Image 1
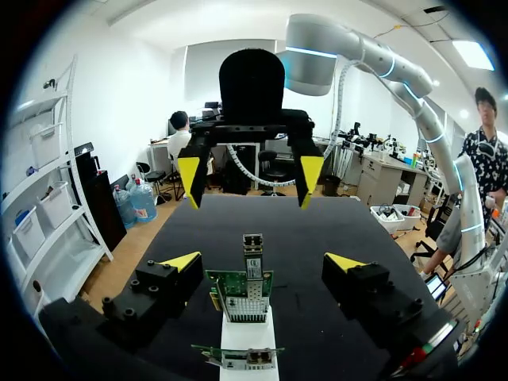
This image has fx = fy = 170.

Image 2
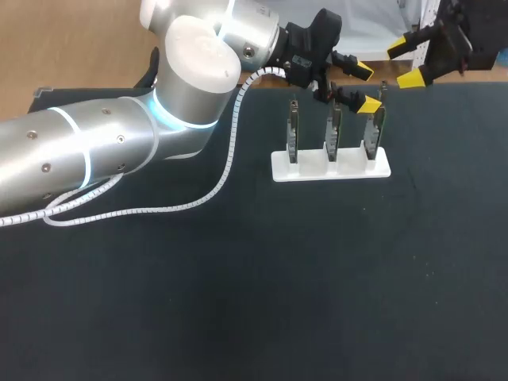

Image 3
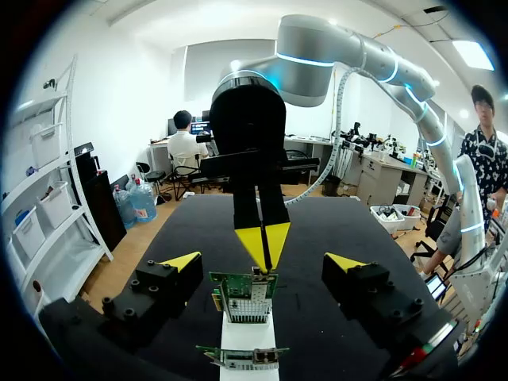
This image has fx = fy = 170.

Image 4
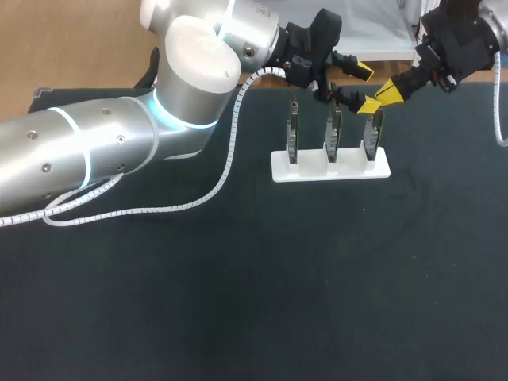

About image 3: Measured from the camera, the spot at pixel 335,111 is 2.50 m away.
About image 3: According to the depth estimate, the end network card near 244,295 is 0.16 m from the camera.
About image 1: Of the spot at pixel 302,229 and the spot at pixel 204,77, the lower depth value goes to the spot at pixel 302,229.
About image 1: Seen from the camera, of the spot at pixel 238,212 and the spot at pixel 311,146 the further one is the spot at pixel 238,212.
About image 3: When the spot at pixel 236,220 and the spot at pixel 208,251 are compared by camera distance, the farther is the spot at pixel 208,251.
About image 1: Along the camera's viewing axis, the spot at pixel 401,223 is 1.48 m out.
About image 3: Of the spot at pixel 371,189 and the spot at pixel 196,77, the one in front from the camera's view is the spot at pixel 371,189.
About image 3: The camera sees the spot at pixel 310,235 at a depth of 0.42 m.
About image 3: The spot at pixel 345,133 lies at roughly 2.09 m from the camera.
